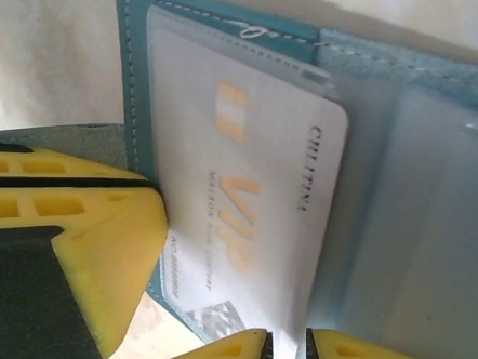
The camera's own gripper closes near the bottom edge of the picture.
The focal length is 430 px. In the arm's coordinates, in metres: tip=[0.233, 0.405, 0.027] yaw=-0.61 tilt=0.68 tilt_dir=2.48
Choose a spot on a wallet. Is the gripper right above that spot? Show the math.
Wallet: pixel (476, 256)
Spot straight below the gripper: (304, 336)
Gap right in the picture ≈ 0.032 m
Gap up in the picture ≈ 0.033 m
Picture right, in the arm's axes = (cos(yaw), sin(yaw)) = (cos(-0.61), sin(-0.61)) = (0.820, -0.573)
Picture up, in the arm's axes = (-sin(yaw), cos(yaw)) = (0.573, 0.820)
Move = gap right × picture right + gap up × picture up = 0.032 × (0.820, -0.573) + 0.033 × (0.573, 0.820) = (0.045, 0.009) m
Target = tip + move = (0.233, 0.405) + (0.045, 0.009) = (0.278, 0.414) m
Distance to move = √(0.045² + 0.009²) = 0.046 m
Lined up (within 0.02 m)? 0.046 ≥ 0.02, so no
